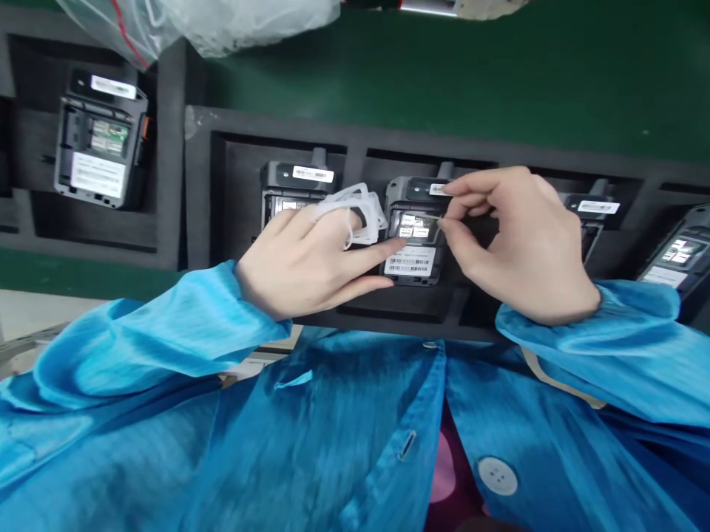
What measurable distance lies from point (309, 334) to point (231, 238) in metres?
0.234

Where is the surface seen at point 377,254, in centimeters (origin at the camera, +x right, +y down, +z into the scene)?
(1.6, -1.0, 16.9)

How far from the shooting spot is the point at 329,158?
0.620 feet

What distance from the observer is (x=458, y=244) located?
17.1 cm

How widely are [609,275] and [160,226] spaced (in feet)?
1.383

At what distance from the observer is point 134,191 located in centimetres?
18.5

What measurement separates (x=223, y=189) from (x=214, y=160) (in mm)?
28

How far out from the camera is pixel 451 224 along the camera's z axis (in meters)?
0.176

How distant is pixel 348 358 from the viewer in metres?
0.242

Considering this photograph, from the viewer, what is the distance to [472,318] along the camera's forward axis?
220 millimetres

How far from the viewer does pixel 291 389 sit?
0.618 feet

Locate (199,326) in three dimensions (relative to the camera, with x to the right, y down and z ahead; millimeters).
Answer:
(-100, 52, 144)

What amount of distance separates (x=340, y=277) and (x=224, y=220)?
0.138m

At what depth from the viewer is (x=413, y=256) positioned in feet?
0.688

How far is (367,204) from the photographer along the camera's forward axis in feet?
0.444

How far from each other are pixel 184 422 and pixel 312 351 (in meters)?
0.126

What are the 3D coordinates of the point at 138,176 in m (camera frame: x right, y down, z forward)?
(-0.177, -0.096, 0.182)
